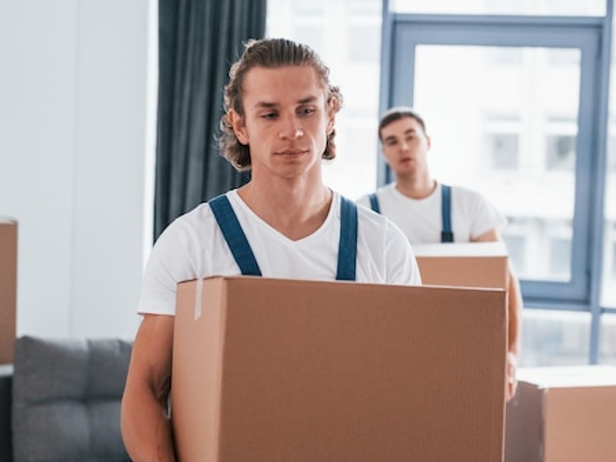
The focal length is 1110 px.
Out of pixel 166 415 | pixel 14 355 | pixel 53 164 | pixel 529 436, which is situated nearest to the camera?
pixel 166 415

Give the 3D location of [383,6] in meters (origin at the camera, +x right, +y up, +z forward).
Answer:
(0.33, 0.97, 4.83)

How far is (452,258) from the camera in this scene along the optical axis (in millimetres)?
3060

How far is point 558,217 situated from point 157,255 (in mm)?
3598

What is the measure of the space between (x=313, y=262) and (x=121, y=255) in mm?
3397

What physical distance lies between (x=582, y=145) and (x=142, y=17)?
77.0 inches

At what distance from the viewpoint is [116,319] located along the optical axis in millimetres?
4784

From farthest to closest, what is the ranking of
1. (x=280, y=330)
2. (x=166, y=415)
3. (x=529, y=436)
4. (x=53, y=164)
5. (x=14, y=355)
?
(x=53, y=164) → (x=14, y=355) → (x=529, y=436) → (x=166, y=415) → (x=280, y=330)

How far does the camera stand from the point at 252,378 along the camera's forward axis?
47.7 inches

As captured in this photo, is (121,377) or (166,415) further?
(121,377)

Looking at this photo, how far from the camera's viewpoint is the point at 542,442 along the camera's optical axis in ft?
9.05

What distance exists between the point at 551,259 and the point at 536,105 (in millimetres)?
672

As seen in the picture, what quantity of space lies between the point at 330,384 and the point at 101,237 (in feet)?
12.0

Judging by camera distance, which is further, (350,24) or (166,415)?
(350,24)

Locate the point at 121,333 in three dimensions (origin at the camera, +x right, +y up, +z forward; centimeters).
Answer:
(-80, -44, 479)

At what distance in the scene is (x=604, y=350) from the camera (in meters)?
4.82

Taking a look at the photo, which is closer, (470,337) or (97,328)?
(470,337)

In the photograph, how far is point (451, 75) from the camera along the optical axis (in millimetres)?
4910

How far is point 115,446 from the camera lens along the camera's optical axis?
3.60 meters

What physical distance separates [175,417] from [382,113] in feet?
11.9

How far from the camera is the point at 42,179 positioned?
181 inches

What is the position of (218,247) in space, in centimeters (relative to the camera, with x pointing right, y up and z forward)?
(-12, -2, 146)

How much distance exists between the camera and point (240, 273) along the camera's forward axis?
4.70ft
